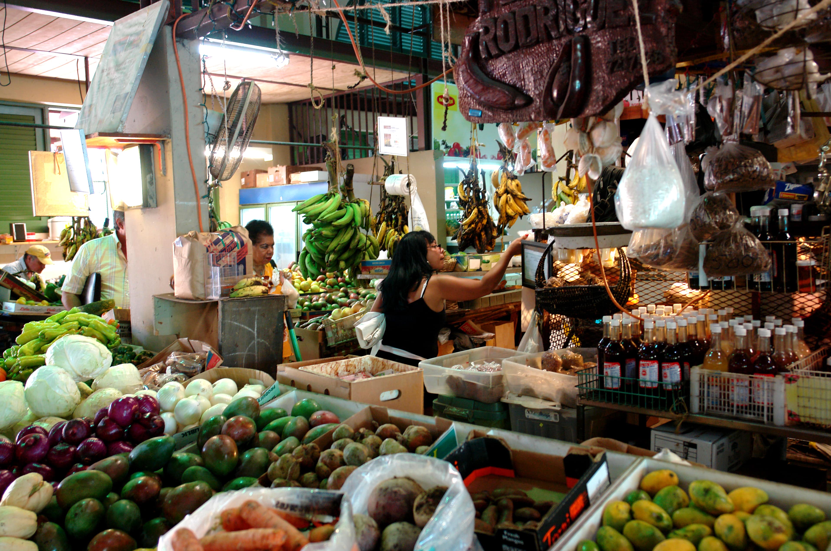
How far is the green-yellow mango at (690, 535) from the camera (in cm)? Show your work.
Edges: (667, 536), (712, 530)
Actual size ≈ 9.9 cm
Apparent size = sqrt((712 - 667)^2 + (536 - 530)^2) = 45 px
Focal length ≈ 570 px
Distance from the camera = focal length * actual size / apparent size = 570 * 9.9 / 45 = 125.4 cm
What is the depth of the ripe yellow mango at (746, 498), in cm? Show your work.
Edges: (728, 496), (768, 496)
Actual size ≈ 9.4 cm
Apparent size = 768 - 728 = 40 px
Distance from the camera = focal length * actual size / apparent size = 570 * 9.4 / 40 = 133.9 cm
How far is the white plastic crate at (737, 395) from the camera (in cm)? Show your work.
Edges: (690, 390), (785, 400)
Actual size ≈ 36.8 cm
Apparent size = sqrt((785 - 690)^2 + (400 - 390)^2) = 96 px
Distance from the camera = focal length * actual size / apparent size = 570 * 36.8 / 96 = 218.5 cm
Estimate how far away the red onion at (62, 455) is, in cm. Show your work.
Edges: (46, 455), (74, 455)
Actual size ≈ 9.3 cm
Apparent size = 74 - 46 = 28 px
Distance from the camera = focal length * actual size / apparent size = 570 * 9.3 / 28 = 189.3 cm
